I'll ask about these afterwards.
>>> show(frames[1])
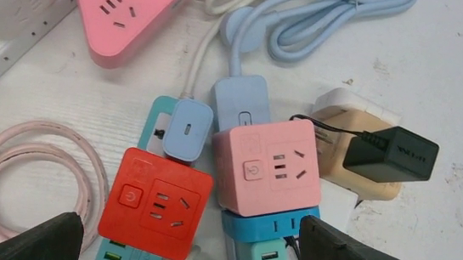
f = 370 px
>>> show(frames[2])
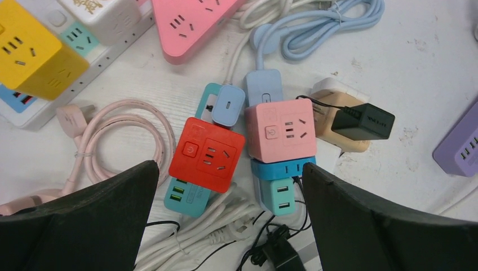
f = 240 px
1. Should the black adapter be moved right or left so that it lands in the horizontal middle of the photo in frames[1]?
Left.
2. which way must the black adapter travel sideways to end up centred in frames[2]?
Left.
